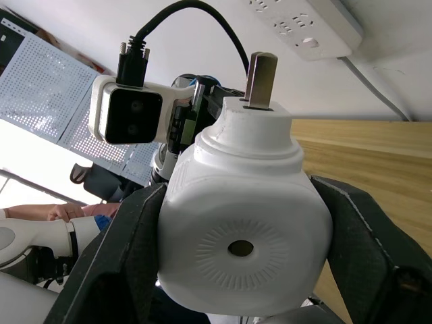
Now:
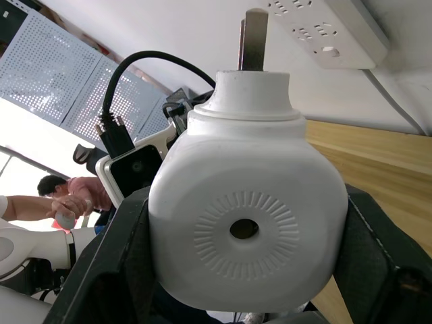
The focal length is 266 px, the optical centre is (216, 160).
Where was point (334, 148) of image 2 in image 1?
[325, 142]
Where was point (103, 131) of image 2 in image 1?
moved
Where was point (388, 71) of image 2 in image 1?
[366, 60]
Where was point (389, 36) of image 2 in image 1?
[361, 24]
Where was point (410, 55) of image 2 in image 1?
[383, 41]
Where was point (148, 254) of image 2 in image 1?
on the gripper
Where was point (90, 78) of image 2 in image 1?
[86, 95]
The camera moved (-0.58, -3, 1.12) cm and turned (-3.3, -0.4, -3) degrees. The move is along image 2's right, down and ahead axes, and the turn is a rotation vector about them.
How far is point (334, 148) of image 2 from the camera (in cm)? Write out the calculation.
In image 1: (325, 142)
Lens distortion: small
Corrected for the turn = (325, 142) rotated by (3.3, 0.4, 3) degrees = (329, 132)
Shift in y = 132 - 148 = -16 px
Pixels from centre = 132 - 160 = -28 px
Depth = (focal length * move down - pixels from centre * move ahead) / shift = (266 * (-3) - (-28) * 1.12) / (-16) = (-798 - (-31.36)) / (-16) = -766.64 / (-16) = 47.9 cm
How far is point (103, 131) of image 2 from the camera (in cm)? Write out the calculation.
In image 1: it moved, so can't triangulate
Depth ≈ 19.7 cm
